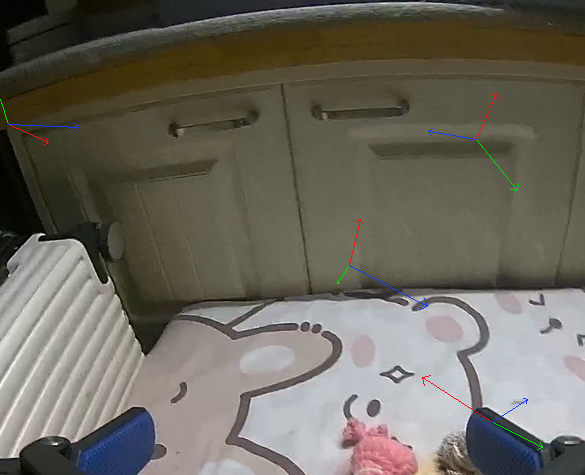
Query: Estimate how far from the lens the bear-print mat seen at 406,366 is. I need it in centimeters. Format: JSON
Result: {"answer_cm": 50.9}
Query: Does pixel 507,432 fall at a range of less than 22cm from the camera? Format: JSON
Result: {"answer": true}
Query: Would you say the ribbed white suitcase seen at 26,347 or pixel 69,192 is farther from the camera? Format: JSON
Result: {"answer": "pixel 69,192"}
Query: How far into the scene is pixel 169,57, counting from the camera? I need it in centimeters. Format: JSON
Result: {"answer_cm": 47.0}
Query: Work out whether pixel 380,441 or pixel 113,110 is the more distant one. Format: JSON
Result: {"answer": "pixel 113,110"}
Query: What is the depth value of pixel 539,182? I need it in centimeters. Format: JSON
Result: {"answer_cm": 52.6}
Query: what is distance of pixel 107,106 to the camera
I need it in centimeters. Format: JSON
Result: {"answer_cm": 52.2}
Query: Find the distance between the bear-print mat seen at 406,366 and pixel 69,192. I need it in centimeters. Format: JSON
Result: {"answer_cm": 48.8}
